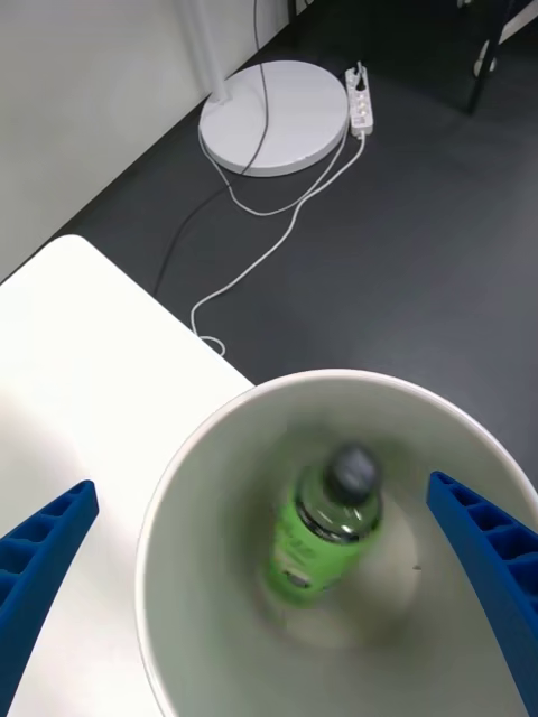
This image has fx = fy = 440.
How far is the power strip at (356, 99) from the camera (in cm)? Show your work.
Actual size ~ 7.8 cm
Opposite edges: (348, 100), (370, 98)
Size in the image = sqrt((370 - 348)**2 + (100 - 98)**2) = 22 px
Distance from the camera = focal length * actual size / size in the image = 440 * 7.8 / 22 = 156.0 cm
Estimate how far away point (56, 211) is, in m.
1.579
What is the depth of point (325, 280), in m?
1.384
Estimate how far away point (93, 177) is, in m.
1.618
